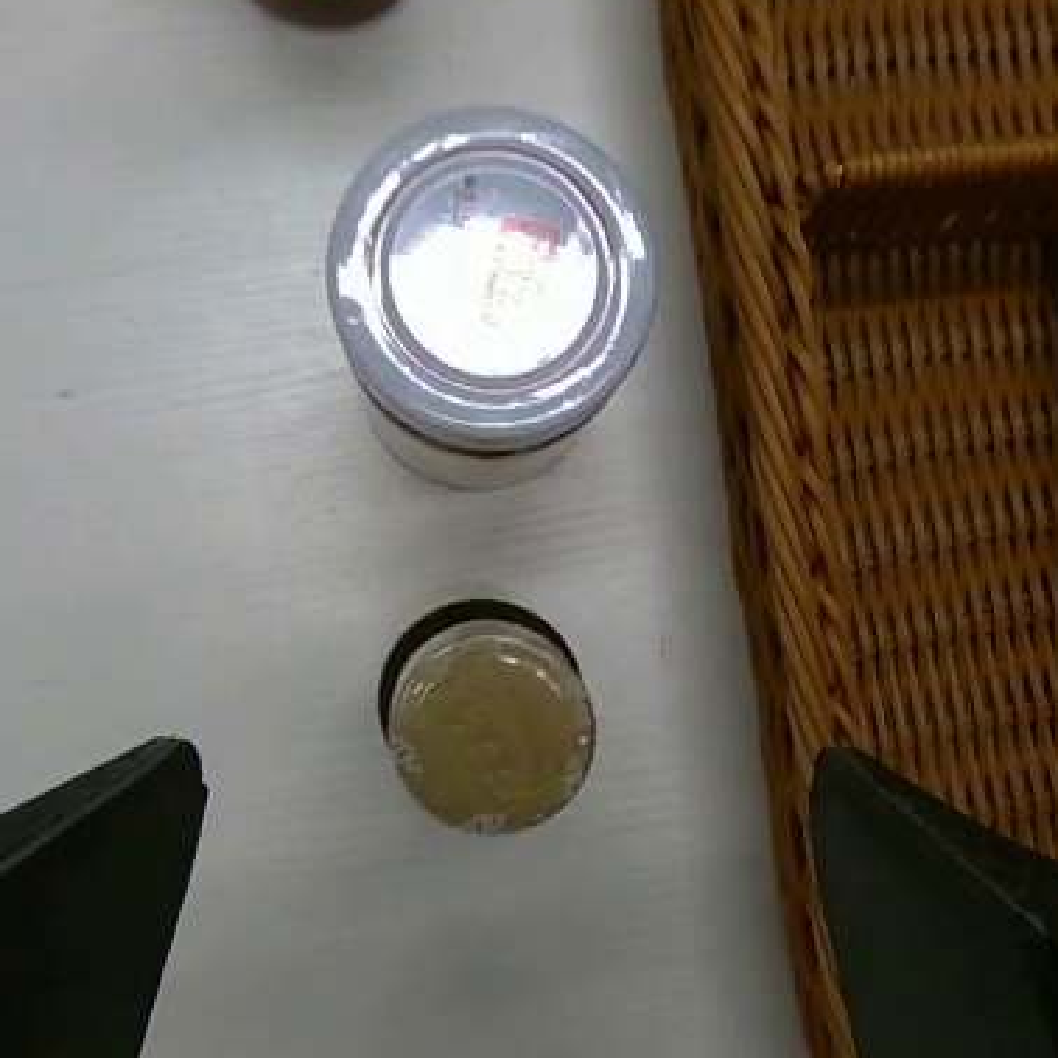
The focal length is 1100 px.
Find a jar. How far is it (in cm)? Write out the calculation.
Position in the image: (494, 272)
Opposite edges: (344, 350), (651, 235)
Apparent size = √((651 - 344)² + (350 - 235)²) = 328 px
Physical size ≈ 6.1 cm
Depth = focal length · physical size / apparent size = 1100 · 6.1 / 328 = 20.5 cm
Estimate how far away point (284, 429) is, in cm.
29.0
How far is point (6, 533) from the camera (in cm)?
28.5
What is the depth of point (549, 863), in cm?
30.1
